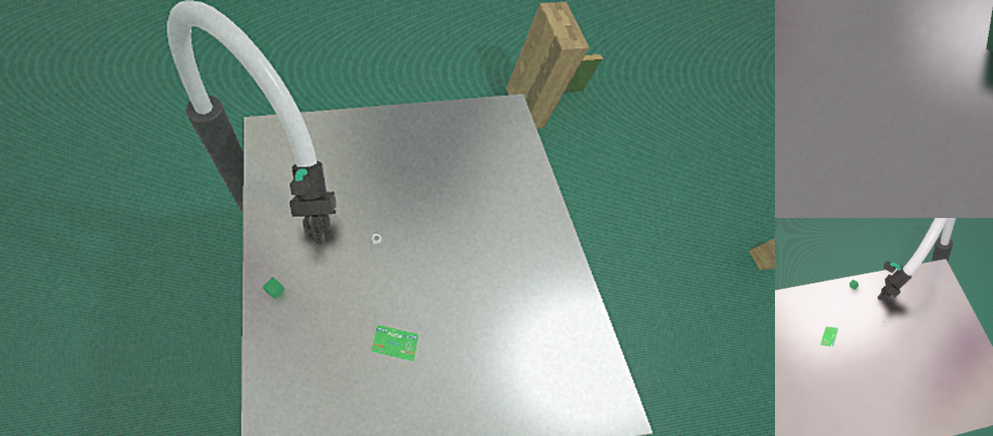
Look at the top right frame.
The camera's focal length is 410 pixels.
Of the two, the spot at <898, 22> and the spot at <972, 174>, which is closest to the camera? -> The spot at <972, 174>
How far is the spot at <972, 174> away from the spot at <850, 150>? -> Approx. 53 mm
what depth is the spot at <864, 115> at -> Approx. 190 mm
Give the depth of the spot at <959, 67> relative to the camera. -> Approx. 202 mm
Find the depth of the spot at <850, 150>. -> Approx. 180 mm
